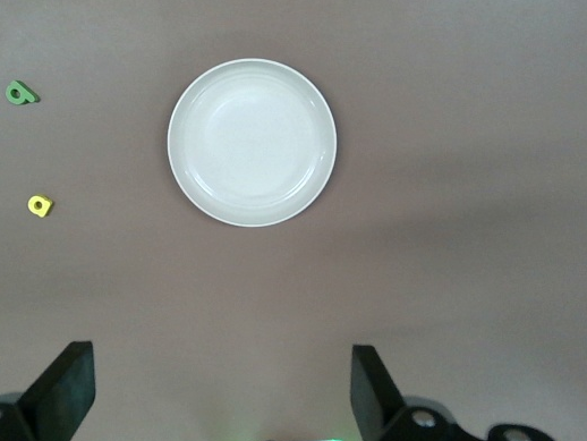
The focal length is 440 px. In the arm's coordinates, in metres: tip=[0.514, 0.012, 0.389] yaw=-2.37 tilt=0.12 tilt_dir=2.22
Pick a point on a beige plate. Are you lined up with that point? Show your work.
Beige plate: pixel (251, 142)
Where the gripper would land: (248, 170)
Error right in the picture ≈ 0.004 m
Error up in the picture ≈ 0.035 m
Picture right, in the arm's axes = (cos(yaw), sin(yaw)) = (cos(-2.37), sin(-2.37)) = (-0.717, -0.697)
Picture up, in the arm's axes = (-sin(yaw), cos(yaw)) = (0.697, -0.717)
Move = error right × picture right + error up × picture up = 0.004 × (-0.717, -0.697) + 0.035 × (0.697, -0.717) = (0.022, -0.028) m
New position = tip + move = (0.514, 0.012) + (0.022, -0.028) = (0.536, -0.016) m
Length of the move = √(0.022² + (-0.028)²) = 0.036 m
Lined up (within 0.02 m)? 0.036 ≥ 0.02, so no
